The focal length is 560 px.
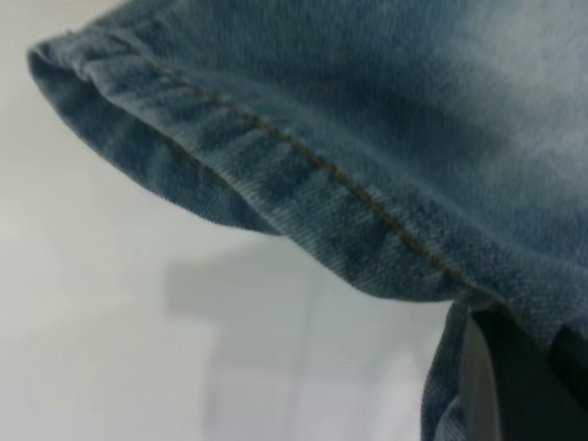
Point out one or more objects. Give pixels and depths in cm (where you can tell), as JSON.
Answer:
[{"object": "table", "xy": [110, 322], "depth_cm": 25.0}, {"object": "stitched hem", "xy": [303, 165]}]

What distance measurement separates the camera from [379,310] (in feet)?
0.836

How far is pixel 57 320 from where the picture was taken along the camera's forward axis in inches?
9.78

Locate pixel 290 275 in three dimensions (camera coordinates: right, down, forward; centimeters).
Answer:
(-0.4, 2.1, 24.9)

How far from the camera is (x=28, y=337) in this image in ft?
0.817

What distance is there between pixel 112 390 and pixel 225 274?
2.91 inches

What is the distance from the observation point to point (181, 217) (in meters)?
0.242

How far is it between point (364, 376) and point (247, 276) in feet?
0.235

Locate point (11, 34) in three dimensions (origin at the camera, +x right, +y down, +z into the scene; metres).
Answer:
(-0.115, -0.077, 0.226)

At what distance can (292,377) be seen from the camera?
258 millimetres

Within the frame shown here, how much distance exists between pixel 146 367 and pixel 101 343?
0.074 ft

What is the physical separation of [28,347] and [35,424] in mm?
37

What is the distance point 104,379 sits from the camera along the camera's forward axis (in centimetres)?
25.4

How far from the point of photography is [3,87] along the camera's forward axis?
0.755ft

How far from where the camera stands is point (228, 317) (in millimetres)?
251
